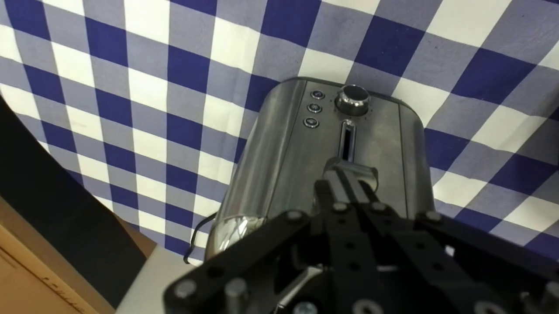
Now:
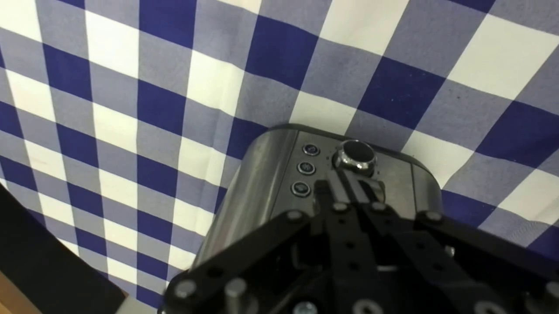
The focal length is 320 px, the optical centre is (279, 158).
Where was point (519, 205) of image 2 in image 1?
[487, 137]
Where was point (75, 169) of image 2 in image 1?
[111, 129]
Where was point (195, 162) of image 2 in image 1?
[217, 116]
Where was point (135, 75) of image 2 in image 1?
[166, 41]
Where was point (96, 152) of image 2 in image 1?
[130, 113]
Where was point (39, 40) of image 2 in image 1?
[82, 14]
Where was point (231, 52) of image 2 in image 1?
[248, 18]
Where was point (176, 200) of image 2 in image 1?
[201, 153]
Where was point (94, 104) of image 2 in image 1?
[129, 70]
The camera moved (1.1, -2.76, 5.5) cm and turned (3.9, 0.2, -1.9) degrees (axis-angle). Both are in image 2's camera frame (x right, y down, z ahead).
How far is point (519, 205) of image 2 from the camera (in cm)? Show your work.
In image 1: (487, 137)
Lens distortion: small
Corrected for the turn = (487, 137) rotated by (-3.9, -0.2, 1.9) degrees = (485, 166)
Disparity in y = 166 - 205 = -39 px
Pixels from centre = 166 - 158 = 8 px
Depth = (focal length * move down - pixels from centre * move ahead) / disparity = (320 * (-2.76) - 8 * 5.5) / (-39) = (-883.2 - 44) / (-39) = -927.2 / (-39) = 23.8 cm
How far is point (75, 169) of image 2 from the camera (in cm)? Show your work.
In image 1: (111, 129)
Lens distortion: small
Corrected for the turn = (111, 129) rotated by (-3.9, -0.2, 1.9) degrees = (111, 145)
Disparity in x = 111 - 75 = 36 px
Pixels from centre = 111 - 279 = -168 px
Depth = (focal length * move right - pixels from centre * move ahead) / disparity = (320 * 1.1 - (-168) * 5.5) / 36 = (352 - (-924)) / 36 = 1276 / 36 = 35.4 cm
